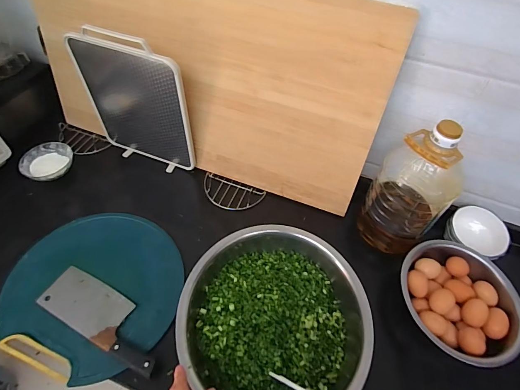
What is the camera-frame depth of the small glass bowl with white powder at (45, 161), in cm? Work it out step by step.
Edge pixels: (18, 161), (72, 161)
Actual size across the view: about 14.5 cm
Size in pixels = 72 - 18 = 54 px
Focal length: about 320 px
Depth = focal length * actual size / size in pixels = 320 * 14.5 / 54 = 85.9 cm
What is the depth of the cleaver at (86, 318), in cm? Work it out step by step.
Edge pixels: (44, 290), (153, 367)
Actual size across the view: about 26.3 cm
Size in pixels = sqrt((153 - 44)^2 + (367 - 290)^2) = 133 px
Depth = focal length * actual size / size in pixels = 320 * 26.3 / 133 = 63.3 cm
